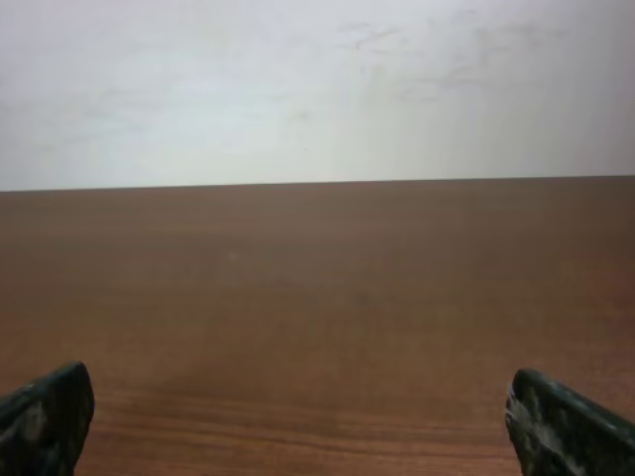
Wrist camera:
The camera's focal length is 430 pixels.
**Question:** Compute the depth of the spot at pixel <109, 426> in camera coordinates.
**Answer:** 29.1 cm.

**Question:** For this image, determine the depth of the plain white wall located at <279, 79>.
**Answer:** 56.5 cm.

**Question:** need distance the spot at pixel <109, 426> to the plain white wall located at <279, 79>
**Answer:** 44.6 cm.

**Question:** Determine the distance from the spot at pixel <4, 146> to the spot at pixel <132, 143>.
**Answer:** 21.6 cm.

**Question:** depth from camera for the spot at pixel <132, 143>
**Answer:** 62.9 cm.

